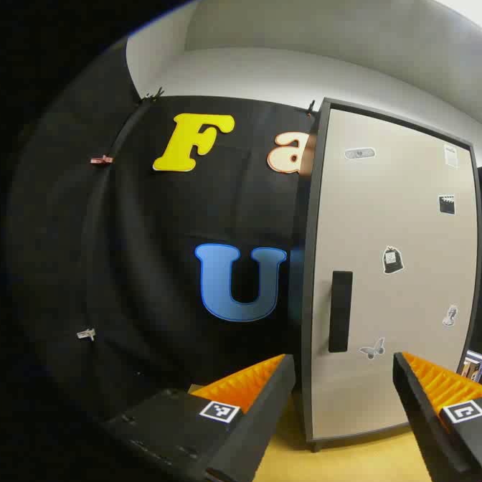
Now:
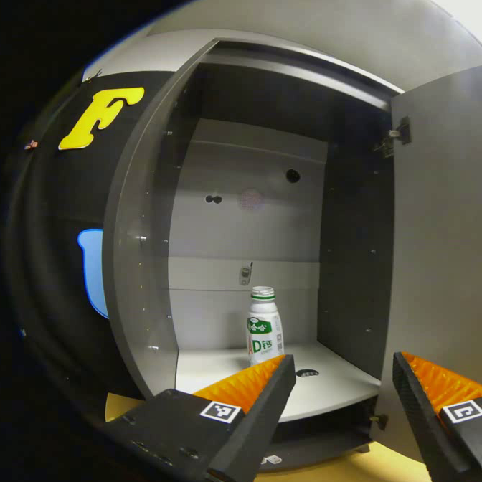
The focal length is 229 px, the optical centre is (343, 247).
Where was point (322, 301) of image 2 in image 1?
hidden
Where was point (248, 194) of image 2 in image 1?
hidden
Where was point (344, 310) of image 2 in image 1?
hidden
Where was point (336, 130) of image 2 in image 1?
hidden
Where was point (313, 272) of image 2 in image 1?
hidden
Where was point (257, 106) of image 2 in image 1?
hidden
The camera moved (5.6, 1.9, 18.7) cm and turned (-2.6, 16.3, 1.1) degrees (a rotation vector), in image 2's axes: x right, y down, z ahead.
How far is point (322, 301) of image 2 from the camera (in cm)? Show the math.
In image 1: hidden, so can't triangulate
Depth by eye ≈ 54.8 cm
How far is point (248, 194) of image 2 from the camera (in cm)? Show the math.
In image 1: hidden, so can't triangulate
Depth by eye ≈ 48.3 cm
